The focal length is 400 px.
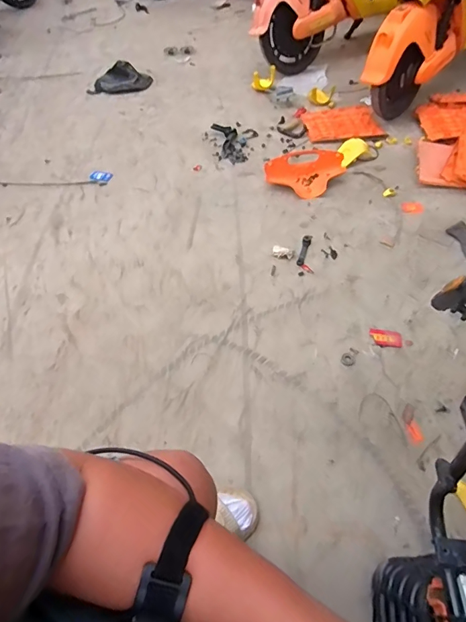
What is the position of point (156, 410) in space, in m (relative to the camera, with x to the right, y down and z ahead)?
(-0.191, 0.246, 0.994)

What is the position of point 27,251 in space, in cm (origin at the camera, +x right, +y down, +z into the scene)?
(-71.2, -20.6, 139.1)

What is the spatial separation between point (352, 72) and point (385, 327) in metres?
1.726

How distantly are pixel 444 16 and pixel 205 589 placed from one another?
2.045 m

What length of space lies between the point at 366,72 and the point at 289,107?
42.4cm

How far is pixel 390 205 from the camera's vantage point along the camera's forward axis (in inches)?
56.40

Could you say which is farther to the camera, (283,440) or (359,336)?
(359,336)

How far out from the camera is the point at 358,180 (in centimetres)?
153.2

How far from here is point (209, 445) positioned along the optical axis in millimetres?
929

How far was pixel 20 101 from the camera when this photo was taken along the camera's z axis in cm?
219.9

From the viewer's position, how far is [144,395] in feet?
3.353

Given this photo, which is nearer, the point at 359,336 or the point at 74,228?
the point at 359,336

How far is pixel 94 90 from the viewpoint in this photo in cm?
215.7

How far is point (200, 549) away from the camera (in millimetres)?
301

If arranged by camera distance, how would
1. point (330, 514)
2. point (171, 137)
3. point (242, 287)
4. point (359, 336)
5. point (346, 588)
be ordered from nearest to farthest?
1. point (346, 588)
2. point (330, 514)
3. point (359, 336)
4. point (242, 287)
5. point (171, 137)

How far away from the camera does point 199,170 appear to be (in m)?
1.630

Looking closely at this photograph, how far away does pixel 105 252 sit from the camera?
4.527ft

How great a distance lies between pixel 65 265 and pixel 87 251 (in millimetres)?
89

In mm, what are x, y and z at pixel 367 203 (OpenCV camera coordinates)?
(484, -388, 1442)

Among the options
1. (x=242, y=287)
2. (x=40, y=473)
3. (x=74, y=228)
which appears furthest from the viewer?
(x=74, y=228)

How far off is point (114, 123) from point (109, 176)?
1.450 ft

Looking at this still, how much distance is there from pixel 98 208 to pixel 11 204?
1.173 ft

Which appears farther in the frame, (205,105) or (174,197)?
(205,105)
